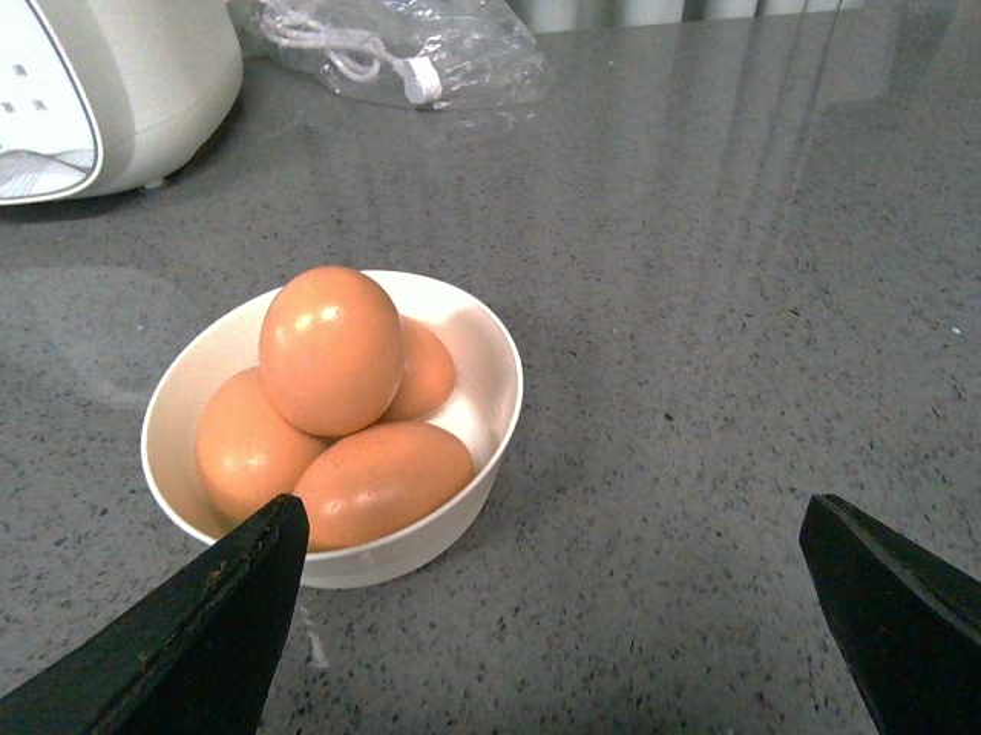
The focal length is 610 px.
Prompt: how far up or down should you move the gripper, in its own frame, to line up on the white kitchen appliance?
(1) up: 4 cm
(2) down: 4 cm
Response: (1) up: 4 cm

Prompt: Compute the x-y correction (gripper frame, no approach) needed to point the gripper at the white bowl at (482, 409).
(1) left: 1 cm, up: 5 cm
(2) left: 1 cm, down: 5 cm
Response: (2) left: 1 cm, down: 5 cm

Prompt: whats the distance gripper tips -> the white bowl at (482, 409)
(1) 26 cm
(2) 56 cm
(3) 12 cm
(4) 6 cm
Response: (3) 12 cm

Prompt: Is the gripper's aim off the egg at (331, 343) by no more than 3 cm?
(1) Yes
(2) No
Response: (2) No

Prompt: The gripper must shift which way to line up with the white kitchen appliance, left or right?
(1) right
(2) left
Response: (2) left

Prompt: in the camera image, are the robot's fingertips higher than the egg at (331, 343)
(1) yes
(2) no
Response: (2) no

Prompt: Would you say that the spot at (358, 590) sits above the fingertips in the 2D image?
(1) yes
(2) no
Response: (2) no

